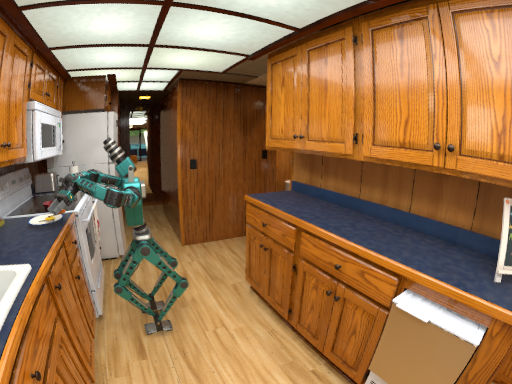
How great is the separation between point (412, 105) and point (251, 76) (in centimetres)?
219.7

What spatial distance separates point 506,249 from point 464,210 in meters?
0.40

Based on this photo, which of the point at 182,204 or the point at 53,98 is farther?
the point at 182,204

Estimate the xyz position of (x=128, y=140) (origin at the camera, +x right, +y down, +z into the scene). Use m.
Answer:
(-2.519, -1.018, 4.616)

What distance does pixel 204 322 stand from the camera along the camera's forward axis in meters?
1.80

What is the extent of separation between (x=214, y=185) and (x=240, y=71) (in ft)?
4.75

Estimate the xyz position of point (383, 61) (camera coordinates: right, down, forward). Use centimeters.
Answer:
(61.8, -63.2, 103.7)

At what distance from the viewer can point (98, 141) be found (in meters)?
2.37

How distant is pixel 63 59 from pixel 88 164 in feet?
3.85

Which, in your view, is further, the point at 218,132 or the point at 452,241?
the point at 218,132

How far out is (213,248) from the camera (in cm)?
319.3

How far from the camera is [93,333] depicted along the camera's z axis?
131.1cm

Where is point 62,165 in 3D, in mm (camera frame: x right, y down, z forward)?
(-2062, -282, 2208)

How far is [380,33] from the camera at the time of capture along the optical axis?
101.1cm

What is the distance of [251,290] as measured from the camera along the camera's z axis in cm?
229.0

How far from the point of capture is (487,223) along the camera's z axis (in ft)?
2.97

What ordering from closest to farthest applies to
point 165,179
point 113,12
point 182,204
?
1. point 113,12
2. point 182,204
3. point 165,179

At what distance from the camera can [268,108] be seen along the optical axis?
1.99 meters

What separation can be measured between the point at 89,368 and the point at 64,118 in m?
2.36

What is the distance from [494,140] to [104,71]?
3003 millimetres

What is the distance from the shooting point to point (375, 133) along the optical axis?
3.825 feet

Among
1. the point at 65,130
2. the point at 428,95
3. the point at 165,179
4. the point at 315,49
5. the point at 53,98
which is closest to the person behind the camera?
the point at 428,95

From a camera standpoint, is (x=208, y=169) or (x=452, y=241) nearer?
(x=452, y=241)
